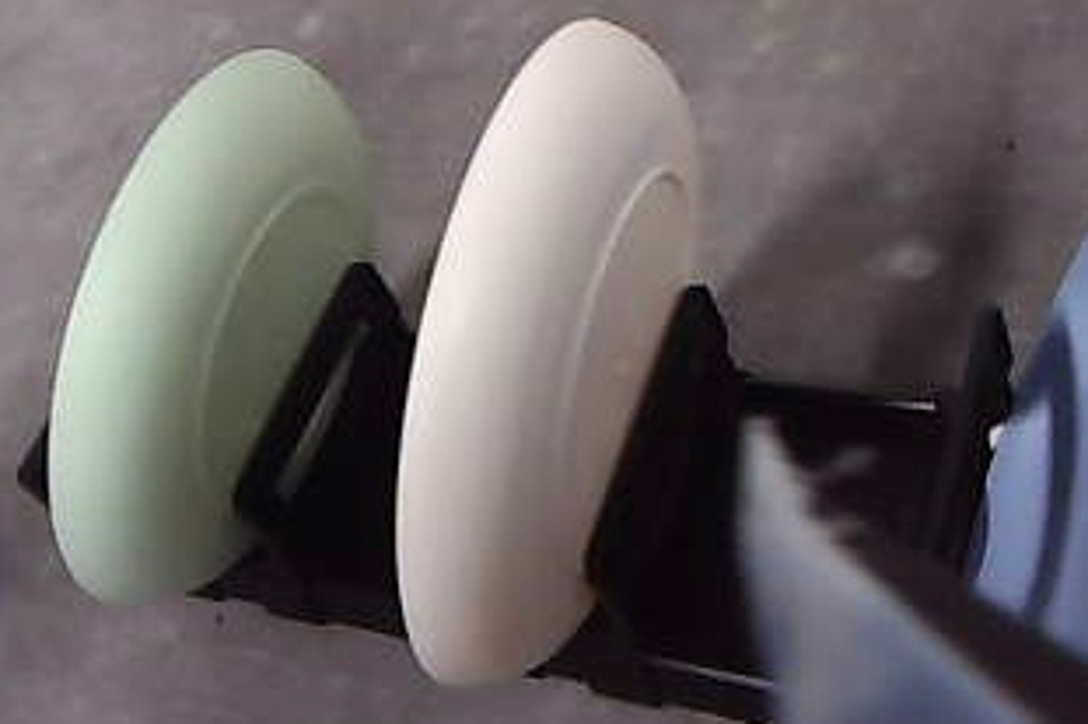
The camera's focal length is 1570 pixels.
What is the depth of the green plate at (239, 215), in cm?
50.2
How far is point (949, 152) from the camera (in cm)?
58.9
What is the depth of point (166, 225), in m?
0.466
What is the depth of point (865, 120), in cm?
61.8
